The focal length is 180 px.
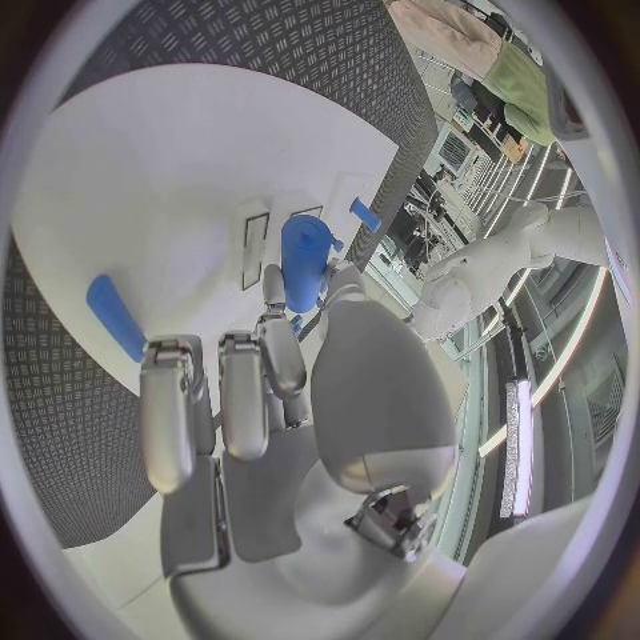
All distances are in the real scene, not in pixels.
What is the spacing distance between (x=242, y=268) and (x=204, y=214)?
0.045 metres

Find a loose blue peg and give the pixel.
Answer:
(114, 314)

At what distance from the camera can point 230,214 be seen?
0.098 m

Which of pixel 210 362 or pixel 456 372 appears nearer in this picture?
pixel 210 362

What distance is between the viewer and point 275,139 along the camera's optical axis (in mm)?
87

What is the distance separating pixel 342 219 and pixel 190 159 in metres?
0.206

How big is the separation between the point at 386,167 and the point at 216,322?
0.987ft

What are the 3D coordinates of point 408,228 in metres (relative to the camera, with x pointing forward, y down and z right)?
(1.529, -0.711, 0.927)

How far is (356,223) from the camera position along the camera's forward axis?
0.970 ft

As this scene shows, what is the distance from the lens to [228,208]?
95 mm

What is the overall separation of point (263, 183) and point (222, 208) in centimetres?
3.1

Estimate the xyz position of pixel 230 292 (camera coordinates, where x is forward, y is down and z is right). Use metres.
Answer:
(0.144, -0.018, -0.072)

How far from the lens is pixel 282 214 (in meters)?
0.117

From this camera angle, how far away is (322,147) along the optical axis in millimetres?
120

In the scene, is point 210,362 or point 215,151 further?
point 210,362

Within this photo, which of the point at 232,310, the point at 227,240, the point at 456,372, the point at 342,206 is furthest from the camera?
the point at 456,372

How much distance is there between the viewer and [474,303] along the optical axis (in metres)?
0.253

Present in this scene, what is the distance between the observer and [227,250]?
0.374 ft
